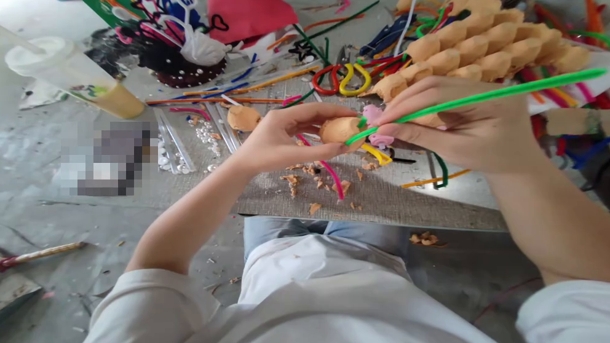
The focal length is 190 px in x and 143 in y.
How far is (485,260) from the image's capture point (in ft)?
3.475

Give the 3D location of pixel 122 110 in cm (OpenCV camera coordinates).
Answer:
(-32.8, -14.5, 34.2)

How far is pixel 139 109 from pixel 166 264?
0.374 meters

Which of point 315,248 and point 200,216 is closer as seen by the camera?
point 200,216

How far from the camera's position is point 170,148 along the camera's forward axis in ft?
1.119

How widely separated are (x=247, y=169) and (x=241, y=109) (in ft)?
0.491

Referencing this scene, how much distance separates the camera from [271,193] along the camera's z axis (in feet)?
0.952

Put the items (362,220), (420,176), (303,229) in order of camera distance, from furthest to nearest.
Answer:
(303,229) → (420,176) → (362,220)

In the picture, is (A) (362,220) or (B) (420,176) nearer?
(A) (362,220)

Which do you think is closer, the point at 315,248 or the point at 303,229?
the point at 315,248

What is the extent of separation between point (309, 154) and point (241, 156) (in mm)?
72

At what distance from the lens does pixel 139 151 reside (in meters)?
0.348

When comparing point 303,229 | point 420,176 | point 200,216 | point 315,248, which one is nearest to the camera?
point 200,216

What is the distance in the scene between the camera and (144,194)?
0.345 m

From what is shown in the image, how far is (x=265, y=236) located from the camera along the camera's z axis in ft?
1.710

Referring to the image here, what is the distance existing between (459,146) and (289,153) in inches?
5.40

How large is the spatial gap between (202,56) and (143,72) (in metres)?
0.178

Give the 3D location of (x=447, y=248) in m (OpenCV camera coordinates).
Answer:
(0.763, 0.548, 1.055)

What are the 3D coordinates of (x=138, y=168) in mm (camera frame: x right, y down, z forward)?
(-305, -8, 346)

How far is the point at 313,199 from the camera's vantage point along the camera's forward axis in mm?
280

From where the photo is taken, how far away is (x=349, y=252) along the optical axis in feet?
1.367

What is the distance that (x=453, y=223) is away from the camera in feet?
0.852

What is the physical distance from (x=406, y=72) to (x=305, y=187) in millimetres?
302
